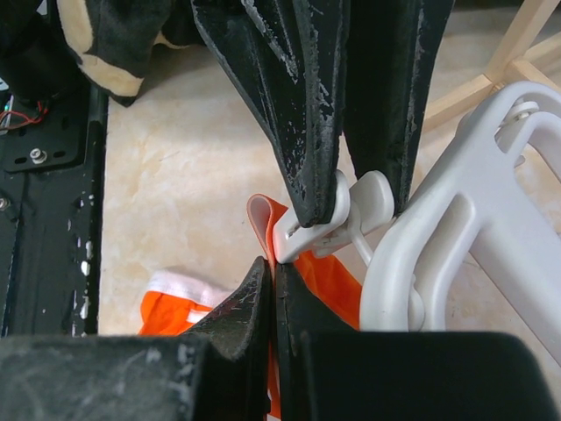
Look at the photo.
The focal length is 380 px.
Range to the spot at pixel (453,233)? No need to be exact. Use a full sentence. Looking through the camera, the spot at pixel (453,233) is about 10 centimeters away.
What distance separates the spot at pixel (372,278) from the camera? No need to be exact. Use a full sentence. The scene depth at the spot at pixel (372,278) is 9 centimeters.
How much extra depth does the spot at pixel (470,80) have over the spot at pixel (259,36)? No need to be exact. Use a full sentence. The range offset of the spot at pixel (470,80) beyond the spot at pixel (259,36) is 25 centimeters.
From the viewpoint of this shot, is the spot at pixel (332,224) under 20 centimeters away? yes
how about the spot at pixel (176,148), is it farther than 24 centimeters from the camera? yes
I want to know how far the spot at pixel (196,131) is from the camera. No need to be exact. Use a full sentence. In camera coordinates, the spot at pixel (196,131) has a depth of 35 centimeters.
